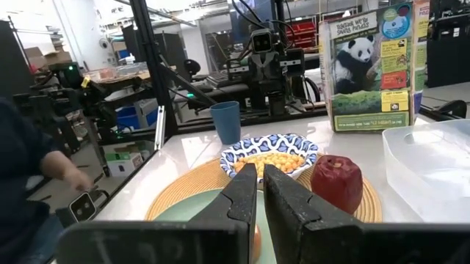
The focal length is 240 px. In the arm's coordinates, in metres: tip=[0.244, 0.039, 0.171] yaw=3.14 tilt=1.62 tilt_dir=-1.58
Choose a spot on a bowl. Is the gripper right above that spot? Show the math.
Bowl: at (292, 144)
Where the gripper would land: below the picture
Error right in the picture: about 0.075 m
Error up in the picture: about 0.359 m
Picture right, in the arm's axes = (cos(yaw), sin(yaw)) = (cos(3.14), sin(3.14)) = (-1.000, 0.002)
Picture up, in the arm's axes = (-sin(yaw), cos(yaw)) = (-0.002, -1.000)
Move = error right * picture right + error up * picture up = 0.075 * (-1.000, 0.002) + 0.359 * (-0.002, -1.000) = (-0.076, -0.359) m
Goal = tip + move = (0.244, 0.039) + (-0.076, -0.359) = (0.168, -0.320) m
Length of the move = sqrt((-0.076)^2 + (-0.359)^2) = 0.367 m
Lined up (within 0.02 m)? 0.367 >= 0.02, so no
